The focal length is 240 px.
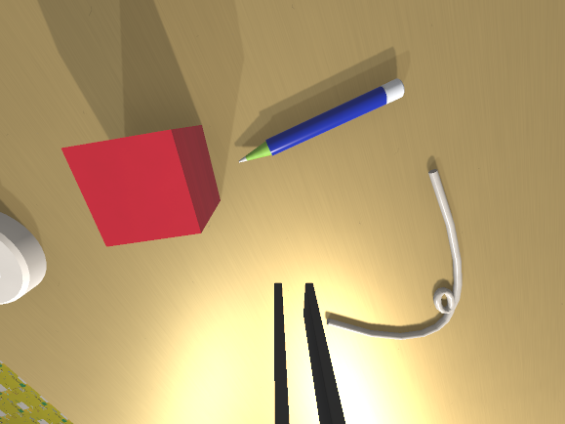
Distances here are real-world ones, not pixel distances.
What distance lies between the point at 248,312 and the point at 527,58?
29.9 cm

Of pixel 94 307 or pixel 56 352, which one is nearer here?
pixel 94 307

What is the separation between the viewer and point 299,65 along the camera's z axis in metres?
0.17

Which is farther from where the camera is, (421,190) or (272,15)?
(421,190)

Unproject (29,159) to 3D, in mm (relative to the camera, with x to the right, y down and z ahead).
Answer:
(-200, -41, 182)

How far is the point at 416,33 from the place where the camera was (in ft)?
0.54

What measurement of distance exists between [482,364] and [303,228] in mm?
271

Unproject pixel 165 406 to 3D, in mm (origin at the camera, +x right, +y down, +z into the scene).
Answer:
(-147, 243, 298)

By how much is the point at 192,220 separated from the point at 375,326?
22.3 cm

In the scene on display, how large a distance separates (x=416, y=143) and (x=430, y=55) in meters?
0.06

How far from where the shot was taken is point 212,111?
176 mm

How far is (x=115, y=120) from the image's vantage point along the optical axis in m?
0.17

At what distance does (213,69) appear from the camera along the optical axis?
16.7cm

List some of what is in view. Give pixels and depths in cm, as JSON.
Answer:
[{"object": "marker", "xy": [329, 119], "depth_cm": 17.1}, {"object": "block", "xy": [146, 185], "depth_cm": 13.3}]

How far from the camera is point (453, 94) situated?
18.1 cm

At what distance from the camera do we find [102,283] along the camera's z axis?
22.8 cm

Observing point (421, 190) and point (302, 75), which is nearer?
point (302, 75)

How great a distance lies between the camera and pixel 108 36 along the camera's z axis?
0.16 meters
